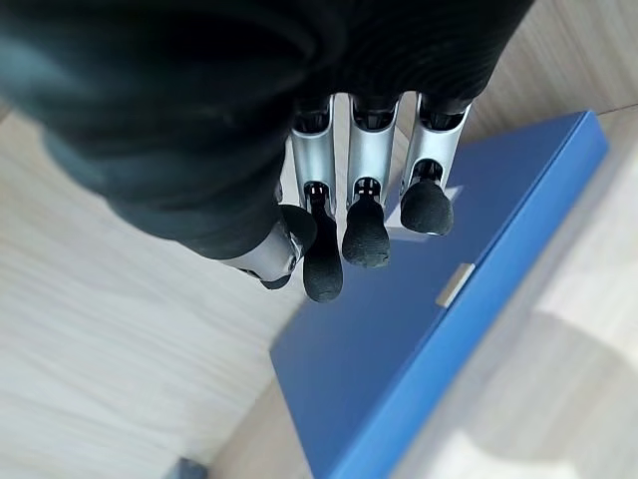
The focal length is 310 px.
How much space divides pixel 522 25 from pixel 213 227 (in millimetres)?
298

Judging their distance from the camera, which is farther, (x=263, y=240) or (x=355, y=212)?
(x=355, y=212)

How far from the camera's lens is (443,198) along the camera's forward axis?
120 mm

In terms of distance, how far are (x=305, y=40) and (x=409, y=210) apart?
74 millimetres

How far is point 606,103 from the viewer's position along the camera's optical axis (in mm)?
242

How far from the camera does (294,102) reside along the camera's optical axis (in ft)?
0.235

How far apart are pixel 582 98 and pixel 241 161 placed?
32.3 cm

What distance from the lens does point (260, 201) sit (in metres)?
0.072

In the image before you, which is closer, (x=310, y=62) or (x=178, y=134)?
(x=178, y=134)

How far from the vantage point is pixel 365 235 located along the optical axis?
123 millimetres

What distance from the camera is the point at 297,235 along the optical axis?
11.1cm

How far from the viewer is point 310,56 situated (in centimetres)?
6.6

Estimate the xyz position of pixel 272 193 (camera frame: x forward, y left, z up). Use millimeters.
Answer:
(79, 8, 15)

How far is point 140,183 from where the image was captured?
0.052 m

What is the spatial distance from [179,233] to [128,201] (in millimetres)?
12

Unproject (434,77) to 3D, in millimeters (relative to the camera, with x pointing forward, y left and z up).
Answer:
(85, -35, 48)

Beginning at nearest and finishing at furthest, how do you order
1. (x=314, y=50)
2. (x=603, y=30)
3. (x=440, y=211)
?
1. (x=314, y=50)
2. (x=440, y=211)
3. (x=603, y=30)

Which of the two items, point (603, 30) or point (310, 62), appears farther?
point (603, 30)

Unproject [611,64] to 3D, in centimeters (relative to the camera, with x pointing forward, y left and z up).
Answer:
(21.9, -21.9, 13.5)

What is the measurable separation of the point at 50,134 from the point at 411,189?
0.114 m

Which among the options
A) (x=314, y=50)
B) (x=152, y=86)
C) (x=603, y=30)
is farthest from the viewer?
(x=603, y=30)

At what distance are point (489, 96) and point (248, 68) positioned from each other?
0.334m

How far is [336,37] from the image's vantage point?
0.215 feet
